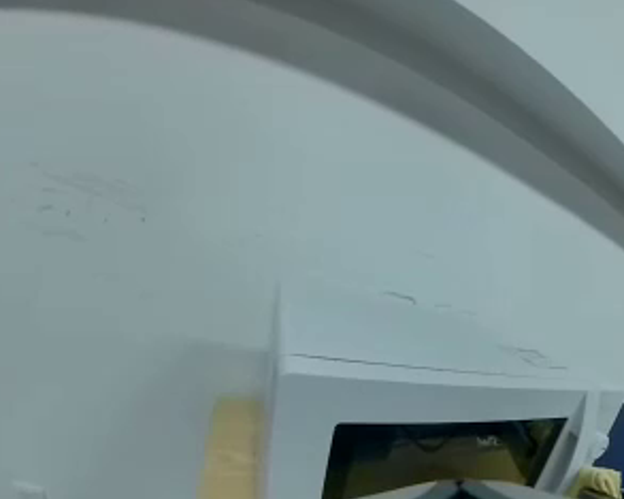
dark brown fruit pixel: Dark brown fruit not visible.
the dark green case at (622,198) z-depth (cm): Dark green case not visible.
